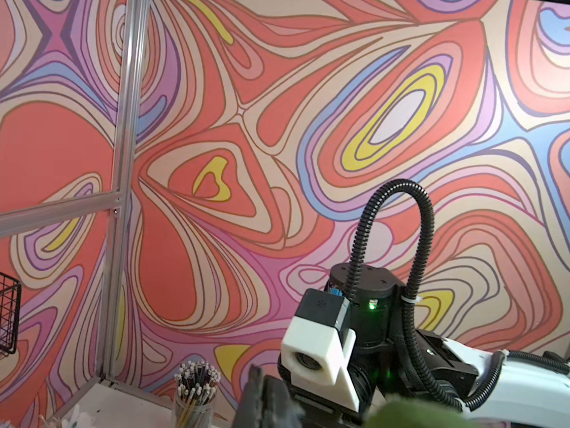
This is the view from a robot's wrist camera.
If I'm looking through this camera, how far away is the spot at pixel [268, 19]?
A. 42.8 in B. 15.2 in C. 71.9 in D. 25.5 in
D. 25.5 in
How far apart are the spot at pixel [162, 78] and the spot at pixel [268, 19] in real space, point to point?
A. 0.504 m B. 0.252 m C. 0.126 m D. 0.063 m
B. 0.252 m
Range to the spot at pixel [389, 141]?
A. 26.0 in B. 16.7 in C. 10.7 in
A. 26.0 in
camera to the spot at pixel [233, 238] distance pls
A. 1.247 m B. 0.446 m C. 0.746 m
C. 0.746 m
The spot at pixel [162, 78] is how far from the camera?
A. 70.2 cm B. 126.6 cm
A. 70.2 cm
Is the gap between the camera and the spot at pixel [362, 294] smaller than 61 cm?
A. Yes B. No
A. Yes
